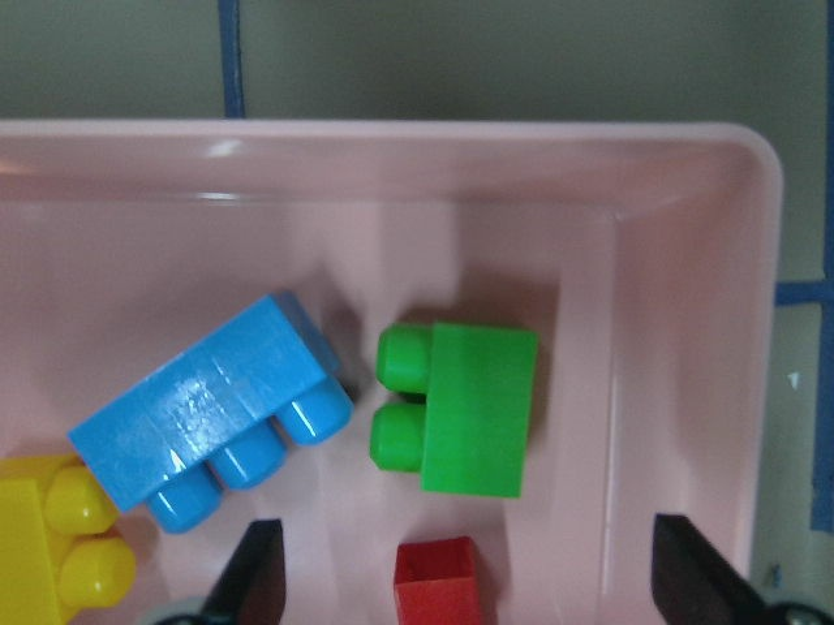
How much reach is still needed along the approach axis to get level with the green block seen at column 464, row 439? approximately 6.4 cm
How much reach is still needed along the approach axis to get level with the blue block seen at column 201, row 413? approximately 6.1 cm
On which side, left or right, of the fingers is the blue block seen at column 201, row 413? left
